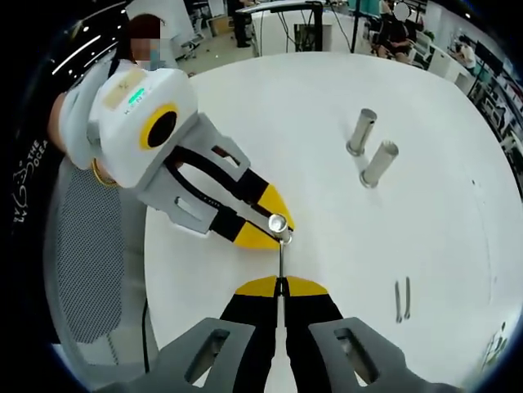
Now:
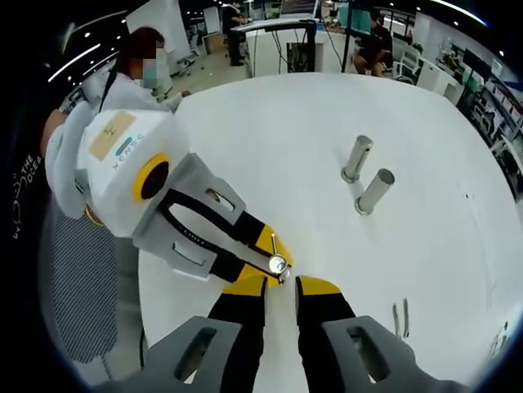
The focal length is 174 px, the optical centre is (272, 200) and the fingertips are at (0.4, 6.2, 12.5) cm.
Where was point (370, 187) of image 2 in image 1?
[374, 159]
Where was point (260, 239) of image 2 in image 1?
[262, 198]
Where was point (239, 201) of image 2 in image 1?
[244, 158]
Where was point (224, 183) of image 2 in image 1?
[230, 141]
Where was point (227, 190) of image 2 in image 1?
[233, 147]
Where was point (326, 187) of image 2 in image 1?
[330, 158]
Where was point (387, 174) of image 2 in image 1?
[391, 145]
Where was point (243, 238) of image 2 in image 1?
[246, 196]
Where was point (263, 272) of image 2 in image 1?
[263, 232]
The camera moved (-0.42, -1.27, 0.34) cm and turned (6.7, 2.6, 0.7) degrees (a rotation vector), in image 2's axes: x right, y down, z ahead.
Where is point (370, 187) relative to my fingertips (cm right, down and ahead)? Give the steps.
Match in image 1: (374, 159)
Lens distortion: too large to triangulate
Depth ≈ 15.8 cm
Right of the camera ≈ 10.1 cm
Down from the camera ≈ -1.3 cm
Offset = (right, down, depth) - fingertips = (10.1, -1.3, 15.8) - (0.4, 6.2, 12.5) = (9.7, -7.5, 3.3) cm
Between the fingers? no
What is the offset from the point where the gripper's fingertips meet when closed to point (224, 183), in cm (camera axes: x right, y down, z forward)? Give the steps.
Match in image 1: (230, 141)
Lens distortion: too large to triangulate
Depth ≈ 13.2 cm
Right of the camera ≈ -3.8 cm
Down from the camera ≈ -1.3 cm
Offset = (right, down, depth) - fingertips = (-3.8, -1.3, 13.2) - (0.4, 6.2, 12.5) = (-4.2, -7.5, 0.7) cm
Between the fingers? no
